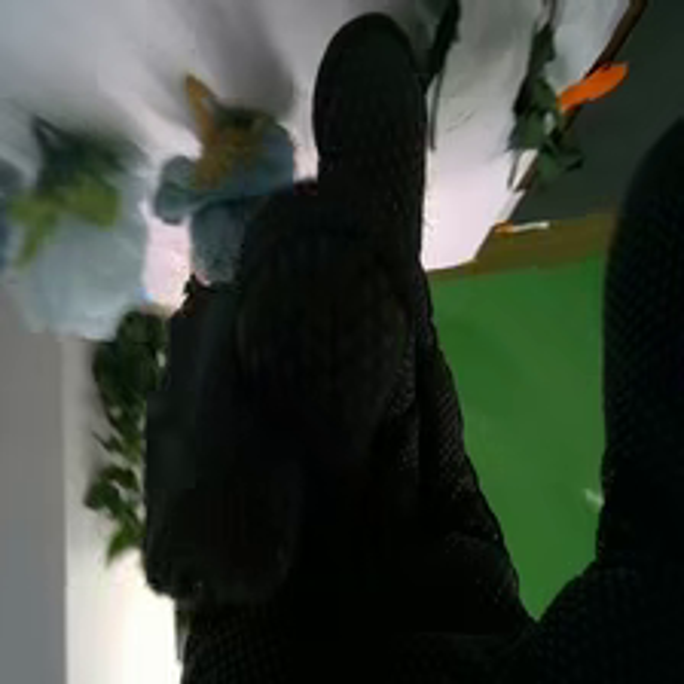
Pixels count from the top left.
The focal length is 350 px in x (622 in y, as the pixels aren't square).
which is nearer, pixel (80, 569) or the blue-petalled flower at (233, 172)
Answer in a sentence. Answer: Between pixel (80, 569) and the blue-petalled flower at (233, 172), the one more in the foreground is the blue-petalled flower at (233, 172).
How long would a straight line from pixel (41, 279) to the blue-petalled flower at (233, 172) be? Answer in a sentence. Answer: The straight-line distance between pixel (41, 279) and the blue-petalled flower at (233, 172) is 6.4 cm.
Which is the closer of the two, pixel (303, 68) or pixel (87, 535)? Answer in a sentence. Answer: Of pixel (303, 68) and pixel (87, 535), the shallower in depth is pixel (303, 68).
